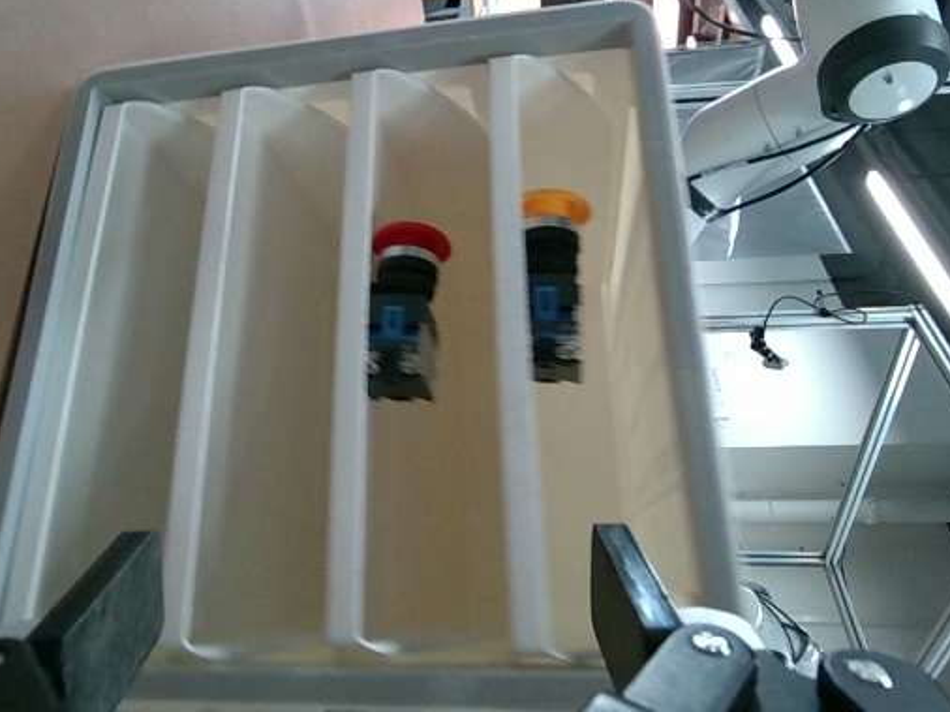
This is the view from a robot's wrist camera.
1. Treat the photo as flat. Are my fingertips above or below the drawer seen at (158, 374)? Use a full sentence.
The fingertips appear below the drawer seen at (158, 374) in the photo.
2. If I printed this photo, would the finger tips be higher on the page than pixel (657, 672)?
Yes.
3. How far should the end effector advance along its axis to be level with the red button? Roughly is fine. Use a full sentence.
Only counting the approach direction, the red button is forward of the fingertip plane by 6 inches.
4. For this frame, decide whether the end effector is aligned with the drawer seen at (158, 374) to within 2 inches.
no
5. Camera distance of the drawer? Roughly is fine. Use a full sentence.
The drawer sits 14 inches from the camera.
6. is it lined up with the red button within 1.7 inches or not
yes
